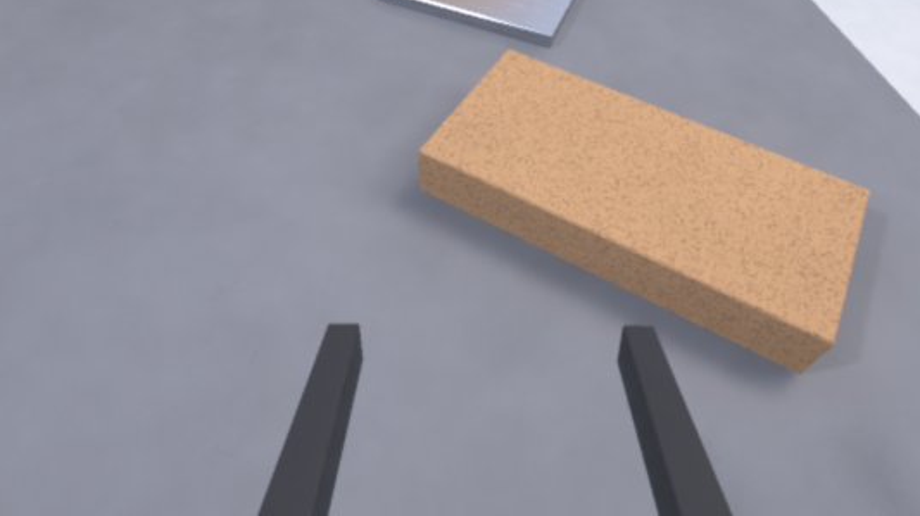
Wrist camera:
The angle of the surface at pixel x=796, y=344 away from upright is 0 degrees.
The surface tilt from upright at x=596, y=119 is 90 degrees.
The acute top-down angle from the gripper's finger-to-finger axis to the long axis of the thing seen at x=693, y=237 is 30 degrees.
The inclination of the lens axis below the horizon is 57 degrees.
